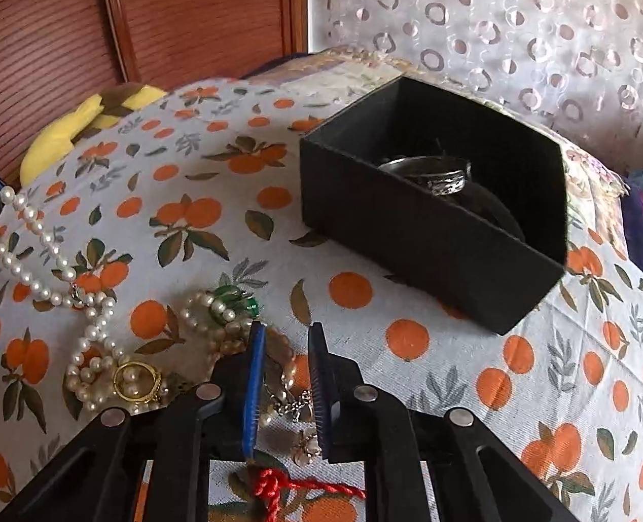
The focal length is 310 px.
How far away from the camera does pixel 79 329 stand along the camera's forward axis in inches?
5.02

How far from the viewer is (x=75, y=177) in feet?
0.69

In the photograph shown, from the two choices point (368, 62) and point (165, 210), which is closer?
point (165, 210)

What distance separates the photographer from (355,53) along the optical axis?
1.09m

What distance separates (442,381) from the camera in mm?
124

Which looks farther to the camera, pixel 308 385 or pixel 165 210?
pixel 165 210

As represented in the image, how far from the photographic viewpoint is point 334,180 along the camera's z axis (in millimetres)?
136

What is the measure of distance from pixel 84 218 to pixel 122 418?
185 millimetres

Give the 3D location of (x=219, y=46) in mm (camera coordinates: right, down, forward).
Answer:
(-312, -705, 805)

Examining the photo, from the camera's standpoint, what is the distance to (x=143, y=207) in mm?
184

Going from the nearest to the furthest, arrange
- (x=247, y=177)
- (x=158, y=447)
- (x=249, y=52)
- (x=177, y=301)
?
(x=158, y=447)
(x=177, y=301)
(x=247, y=177)
(x=249, y=52)

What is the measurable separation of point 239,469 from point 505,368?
12.7cm

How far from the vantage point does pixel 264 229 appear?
0.17 metres

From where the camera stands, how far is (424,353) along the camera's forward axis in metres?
0.13

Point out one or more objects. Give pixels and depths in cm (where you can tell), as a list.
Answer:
- black box (434, 213): 11.5 cm
- wooden wall panels (34, 15)
- red cord bracelet (268, 486)
- strand (46, 237)
- metal bangle (434, 175)

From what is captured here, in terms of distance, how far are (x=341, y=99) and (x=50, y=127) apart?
0.77m

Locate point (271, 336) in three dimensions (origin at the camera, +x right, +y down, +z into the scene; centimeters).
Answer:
(-2.2, 3.3, 13.3)

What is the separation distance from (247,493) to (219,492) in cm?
1.1
